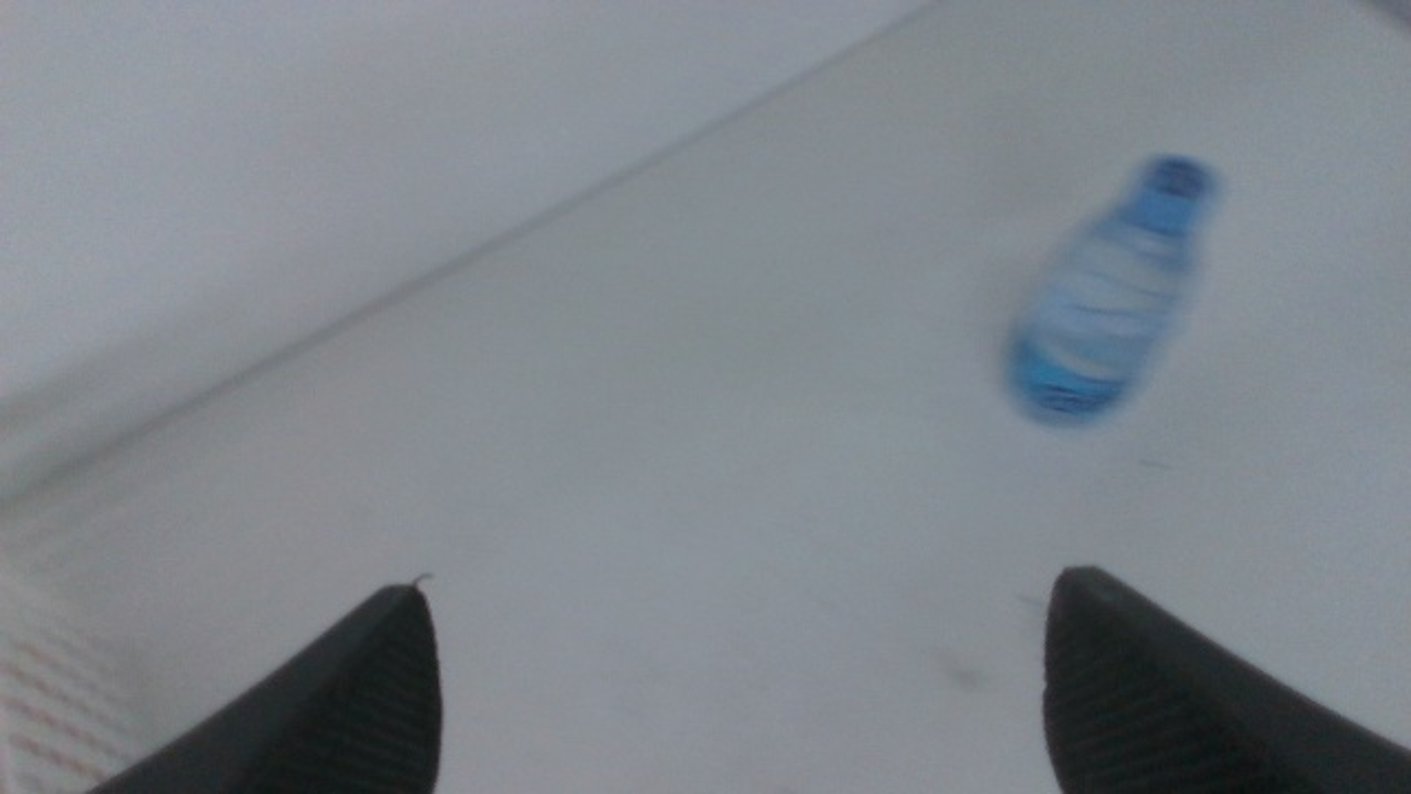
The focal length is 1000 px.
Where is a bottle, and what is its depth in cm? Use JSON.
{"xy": [1094, 327], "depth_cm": 44.7}
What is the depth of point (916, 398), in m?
0.541
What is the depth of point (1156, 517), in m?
0.501
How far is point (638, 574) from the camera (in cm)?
49.9
